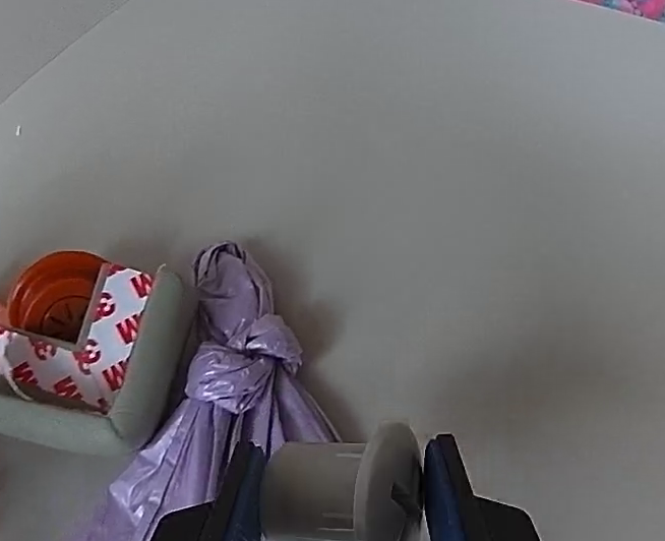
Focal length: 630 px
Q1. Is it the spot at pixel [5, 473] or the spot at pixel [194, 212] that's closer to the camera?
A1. the spot at pixel [5, 473]

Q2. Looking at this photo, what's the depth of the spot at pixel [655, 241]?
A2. 7.3 inches

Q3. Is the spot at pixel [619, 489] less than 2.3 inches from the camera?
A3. nope

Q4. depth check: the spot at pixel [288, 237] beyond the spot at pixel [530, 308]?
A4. yep

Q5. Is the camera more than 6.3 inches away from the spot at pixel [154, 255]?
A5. yep

